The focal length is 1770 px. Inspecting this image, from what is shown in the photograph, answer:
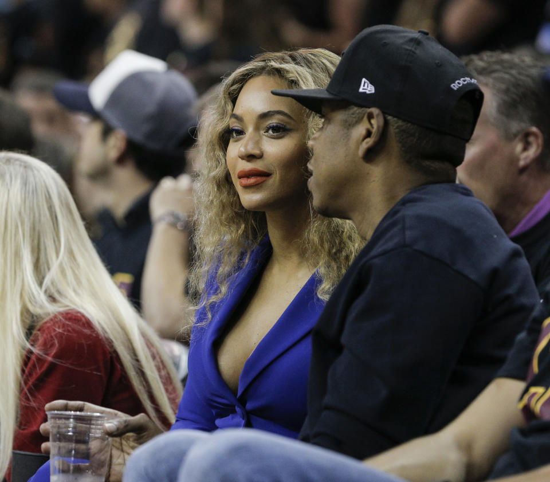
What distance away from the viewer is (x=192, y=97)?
34.5 ft

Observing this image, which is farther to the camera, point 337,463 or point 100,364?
point 100,364

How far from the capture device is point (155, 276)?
9094 mm

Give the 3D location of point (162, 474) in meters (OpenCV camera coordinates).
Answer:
(-0.22, 0.46, 3.46)

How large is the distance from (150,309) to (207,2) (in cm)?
593

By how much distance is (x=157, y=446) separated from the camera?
3.48 meters

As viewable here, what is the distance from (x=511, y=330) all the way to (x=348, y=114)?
0.73 meters

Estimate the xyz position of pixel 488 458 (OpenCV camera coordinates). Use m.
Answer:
(0.42, 0.43, 3.51)

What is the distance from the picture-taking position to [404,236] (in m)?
3.73

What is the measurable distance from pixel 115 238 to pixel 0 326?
160 inches

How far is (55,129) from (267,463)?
13.3m

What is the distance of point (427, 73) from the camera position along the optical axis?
4.05m

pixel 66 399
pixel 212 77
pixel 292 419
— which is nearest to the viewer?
pixel 292 419

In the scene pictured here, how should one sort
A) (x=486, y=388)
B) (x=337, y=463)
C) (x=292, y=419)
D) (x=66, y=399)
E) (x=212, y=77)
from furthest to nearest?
1. (x=212, y=77)
2. (x=66, y=399)
3. (x=292, y=419)
4. (x=486, y=388)
5. (x=337, y=463)

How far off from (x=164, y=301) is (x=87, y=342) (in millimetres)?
3063

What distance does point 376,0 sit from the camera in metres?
12.1

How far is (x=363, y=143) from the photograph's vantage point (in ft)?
13.6

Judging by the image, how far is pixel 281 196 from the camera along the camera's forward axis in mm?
5215

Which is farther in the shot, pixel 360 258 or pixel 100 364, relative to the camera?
pixel 100 364

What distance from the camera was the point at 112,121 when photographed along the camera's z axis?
1044cm

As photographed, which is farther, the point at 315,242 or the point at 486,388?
the point at 315,242

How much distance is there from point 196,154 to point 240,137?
3.19 m

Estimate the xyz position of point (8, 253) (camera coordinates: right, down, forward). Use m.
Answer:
(-0.93, 0.04, 6.16)
